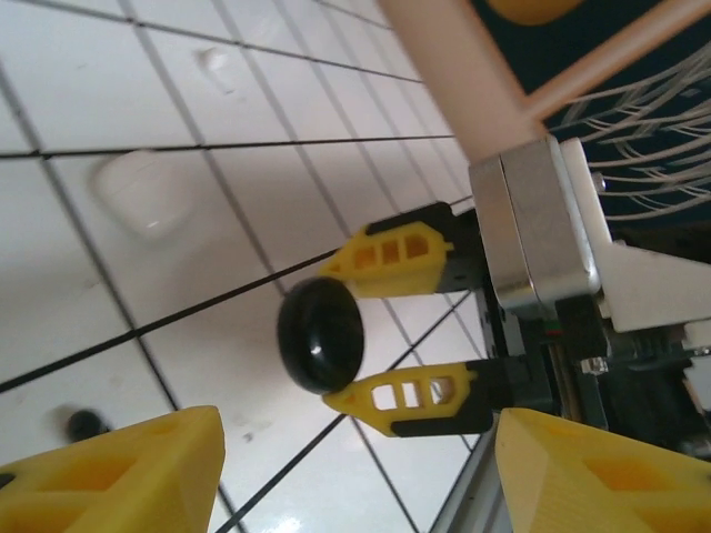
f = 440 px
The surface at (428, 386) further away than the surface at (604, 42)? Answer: No
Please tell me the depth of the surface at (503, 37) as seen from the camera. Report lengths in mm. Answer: 678 millimeters
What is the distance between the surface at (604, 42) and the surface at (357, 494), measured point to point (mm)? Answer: 678 millimeters
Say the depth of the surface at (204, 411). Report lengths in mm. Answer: 88 millimeters
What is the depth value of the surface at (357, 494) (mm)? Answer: 263 millimeters
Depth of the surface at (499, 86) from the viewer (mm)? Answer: 700 millimeters
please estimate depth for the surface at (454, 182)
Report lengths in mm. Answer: 610 millimeters
